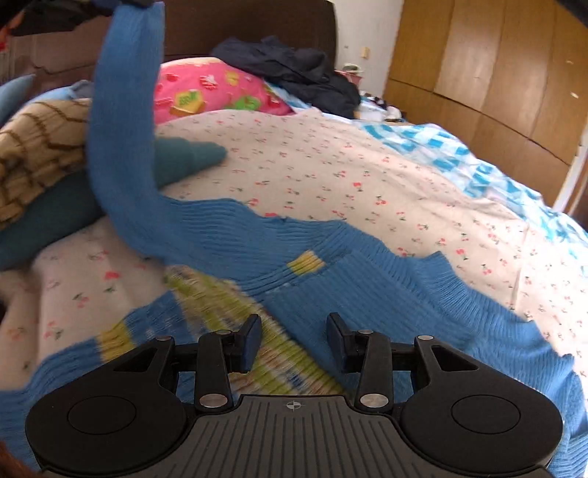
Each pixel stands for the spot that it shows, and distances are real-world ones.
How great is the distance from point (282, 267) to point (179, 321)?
3.35 inches

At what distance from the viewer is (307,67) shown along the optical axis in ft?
2.354

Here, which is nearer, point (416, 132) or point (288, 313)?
point (288, 313)

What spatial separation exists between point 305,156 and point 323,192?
0.315 ft

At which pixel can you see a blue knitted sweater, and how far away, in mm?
(330, 264), 202 mm

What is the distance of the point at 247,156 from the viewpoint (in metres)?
0.350

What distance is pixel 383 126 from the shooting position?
733mm

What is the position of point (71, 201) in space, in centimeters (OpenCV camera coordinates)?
(-20.4, -4.9, 18.6)

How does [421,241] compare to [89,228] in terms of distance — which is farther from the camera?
[421,241]

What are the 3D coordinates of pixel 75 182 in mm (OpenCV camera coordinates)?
(-199, -66, 184)

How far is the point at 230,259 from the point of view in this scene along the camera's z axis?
192 millimetres

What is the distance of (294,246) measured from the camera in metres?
0.215

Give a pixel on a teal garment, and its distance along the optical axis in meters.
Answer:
(183, 159), 0.280 meters

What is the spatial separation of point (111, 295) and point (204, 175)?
19.4 cm

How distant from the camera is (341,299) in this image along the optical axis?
0.173 metres

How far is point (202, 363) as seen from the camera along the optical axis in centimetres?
7.2

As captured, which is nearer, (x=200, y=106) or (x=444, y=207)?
(x=444, y=207)

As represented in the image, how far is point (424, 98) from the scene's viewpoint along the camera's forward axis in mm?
1711

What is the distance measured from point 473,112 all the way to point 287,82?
1682mm
